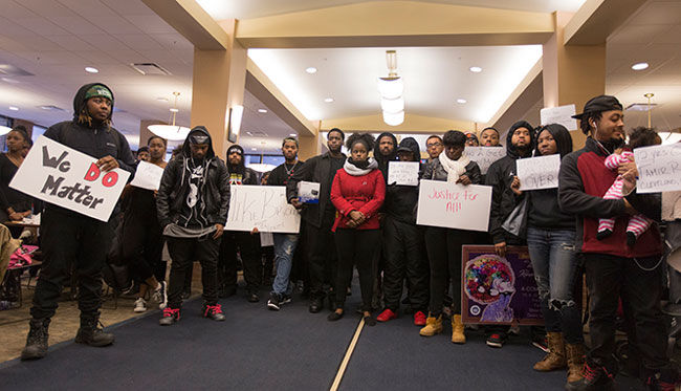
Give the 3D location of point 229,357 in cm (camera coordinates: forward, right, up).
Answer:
(234, -66, -98)

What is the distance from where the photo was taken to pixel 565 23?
5.13 meters

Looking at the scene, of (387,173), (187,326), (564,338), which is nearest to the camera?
(564,338)

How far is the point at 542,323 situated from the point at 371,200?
5.13 feet

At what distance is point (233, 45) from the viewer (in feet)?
19.0

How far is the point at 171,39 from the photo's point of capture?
6.16 meters

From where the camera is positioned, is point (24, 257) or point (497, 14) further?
point (497, 14)

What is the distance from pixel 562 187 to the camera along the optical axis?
2039 mm

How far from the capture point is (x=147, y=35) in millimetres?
6062

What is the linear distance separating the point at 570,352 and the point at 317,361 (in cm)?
143

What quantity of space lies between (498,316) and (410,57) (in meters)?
5.30

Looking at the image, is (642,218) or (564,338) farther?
(564,338)

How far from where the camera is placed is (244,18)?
5.82 m

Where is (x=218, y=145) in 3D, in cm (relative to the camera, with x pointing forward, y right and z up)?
(556, -174, 72)

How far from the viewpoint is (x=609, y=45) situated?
18.4 feet

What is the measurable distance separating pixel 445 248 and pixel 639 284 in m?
1.32

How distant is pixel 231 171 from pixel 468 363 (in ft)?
10.2

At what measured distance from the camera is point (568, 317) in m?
2.18

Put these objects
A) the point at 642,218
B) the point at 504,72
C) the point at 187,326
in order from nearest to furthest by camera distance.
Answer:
the point at 642,218 < the point at 187,326 < the point at 504,72

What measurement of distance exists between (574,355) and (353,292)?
2.76m

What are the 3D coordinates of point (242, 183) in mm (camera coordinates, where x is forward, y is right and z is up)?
(4387, -1104, 130)

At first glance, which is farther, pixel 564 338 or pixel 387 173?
pixel 387 173

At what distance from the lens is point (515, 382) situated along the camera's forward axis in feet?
7.02
